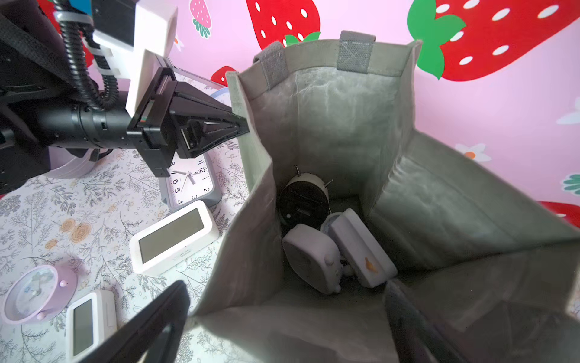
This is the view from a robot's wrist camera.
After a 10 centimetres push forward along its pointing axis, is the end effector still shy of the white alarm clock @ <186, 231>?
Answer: Yes.
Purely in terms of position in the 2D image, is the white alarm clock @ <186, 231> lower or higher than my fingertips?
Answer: The white alarm clock @ <186, 231> is higher in the 2D image.
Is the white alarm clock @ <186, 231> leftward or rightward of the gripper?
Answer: Left for the white alarm clock @ <186, 231>.
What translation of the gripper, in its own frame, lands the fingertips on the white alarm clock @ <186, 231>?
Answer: Move 18.3 centimetres left, 15.5 centimetres down and 22.3 centimetres forward.
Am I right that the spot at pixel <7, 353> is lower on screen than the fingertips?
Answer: Yes.
